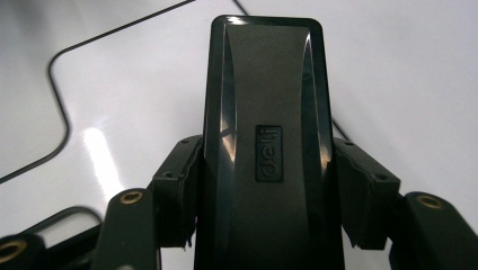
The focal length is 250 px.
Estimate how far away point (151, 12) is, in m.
0.212
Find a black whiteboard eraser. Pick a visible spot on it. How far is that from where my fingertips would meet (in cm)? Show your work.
Where the fingertips would meet: pixel (257, 149), depth ≈ 11.2 cm
Black whiteboard eraser: pixel (265, 140), depth ≈ 7.8 cm
Ahead = object depth − fingertip depth = 7.8 − 11.2 = -3.4 cm
Right of the fingertips ≈ 0.0 cm
Down from the fingertips ≈ -0.5 cm
Distance = √(ahead² + right² + down²) = √((-3.4)² + 0.0² + (-0.5)²) = 3.4 cm
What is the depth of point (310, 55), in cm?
8.8
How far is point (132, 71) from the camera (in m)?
0.187
